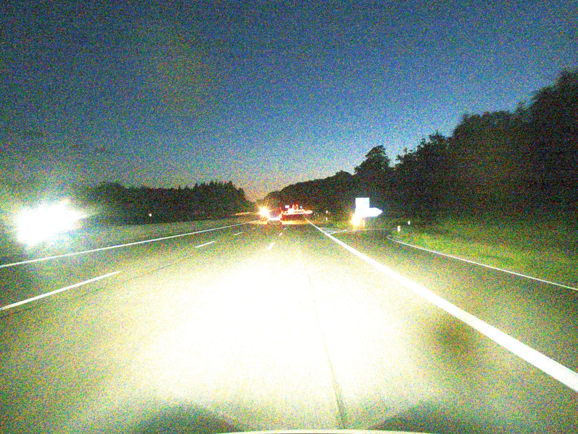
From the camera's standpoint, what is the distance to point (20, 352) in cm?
648

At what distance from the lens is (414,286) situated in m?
13.0

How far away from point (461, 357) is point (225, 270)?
10625 mm

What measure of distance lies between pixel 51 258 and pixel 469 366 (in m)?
17.5

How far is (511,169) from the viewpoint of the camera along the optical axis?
115 feet

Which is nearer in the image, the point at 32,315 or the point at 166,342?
the point at 166,342

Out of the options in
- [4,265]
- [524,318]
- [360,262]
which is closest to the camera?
[524,318]

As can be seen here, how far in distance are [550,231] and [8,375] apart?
83.1 ft

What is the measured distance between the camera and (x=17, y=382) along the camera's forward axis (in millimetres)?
5353

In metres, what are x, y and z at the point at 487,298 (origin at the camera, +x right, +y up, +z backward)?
(3.80, -1.49, -11.10)

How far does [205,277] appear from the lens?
14546mm

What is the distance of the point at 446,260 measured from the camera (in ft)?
69.7

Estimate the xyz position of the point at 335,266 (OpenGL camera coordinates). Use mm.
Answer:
(1418, -1460, -17922)

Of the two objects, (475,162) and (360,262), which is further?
(475,162)

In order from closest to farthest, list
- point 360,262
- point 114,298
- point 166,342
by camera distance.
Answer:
1. point 166,342
2. point 114,298
3. point 360,262

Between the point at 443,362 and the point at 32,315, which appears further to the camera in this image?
the point at 32,315

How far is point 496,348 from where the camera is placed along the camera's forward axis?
6.87m

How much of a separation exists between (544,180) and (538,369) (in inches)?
1095

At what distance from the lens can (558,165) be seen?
3074cm

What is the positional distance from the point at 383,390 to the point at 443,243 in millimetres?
23290

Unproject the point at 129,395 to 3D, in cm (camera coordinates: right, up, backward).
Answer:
(-136, -144, -501)

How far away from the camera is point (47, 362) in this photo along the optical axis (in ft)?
19.9

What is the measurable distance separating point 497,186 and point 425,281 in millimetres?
25086
